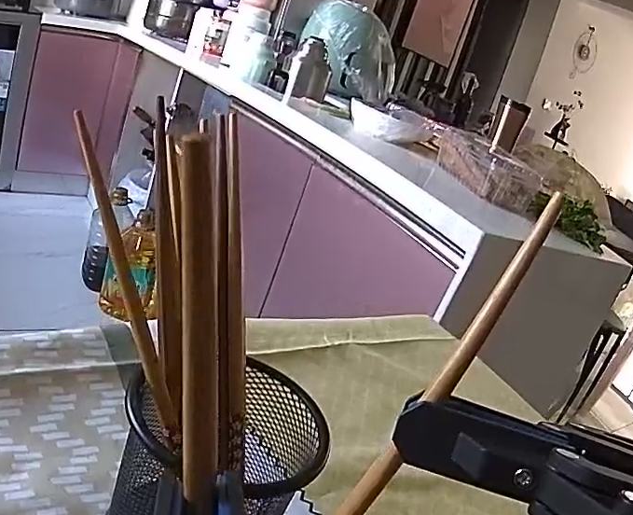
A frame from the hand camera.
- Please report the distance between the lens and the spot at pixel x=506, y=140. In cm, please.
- About 127.8cm from the camera.
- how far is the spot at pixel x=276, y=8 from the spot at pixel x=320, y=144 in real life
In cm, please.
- Best guess: 86.2cm.
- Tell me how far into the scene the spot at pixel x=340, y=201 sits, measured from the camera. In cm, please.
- The depth is 100.5cm.
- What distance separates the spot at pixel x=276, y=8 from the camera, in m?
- Estimated at 1.674m.
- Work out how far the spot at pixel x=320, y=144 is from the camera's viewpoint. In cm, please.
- Its depth is about 103.5cm.
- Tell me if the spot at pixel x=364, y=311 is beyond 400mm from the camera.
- Yes
